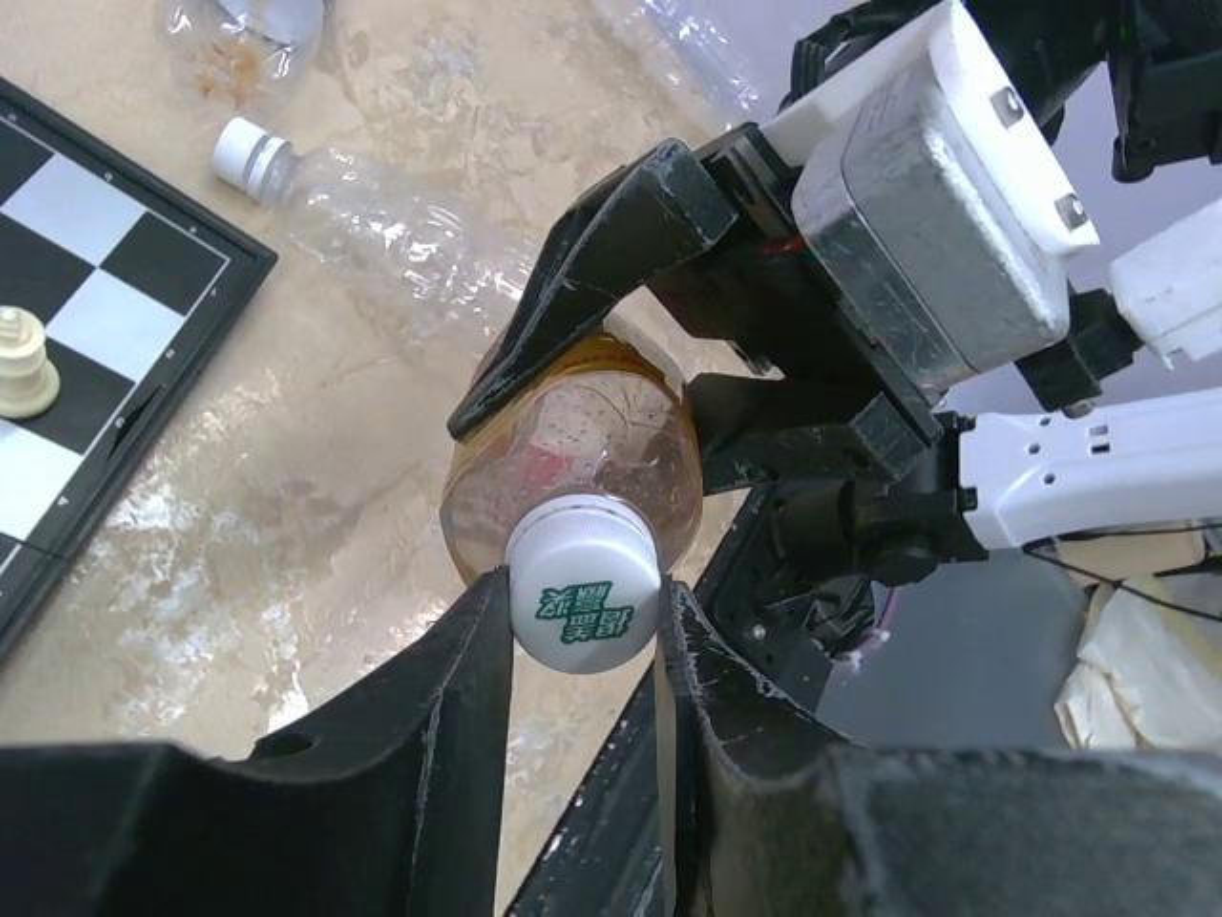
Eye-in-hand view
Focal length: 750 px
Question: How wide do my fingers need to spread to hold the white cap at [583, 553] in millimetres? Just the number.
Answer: 27

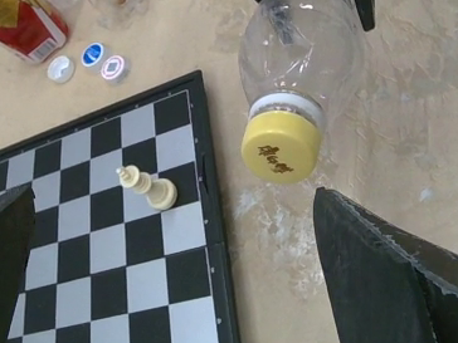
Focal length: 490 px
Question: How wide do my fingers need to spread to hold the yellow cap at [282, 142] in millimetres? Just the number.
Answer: 29

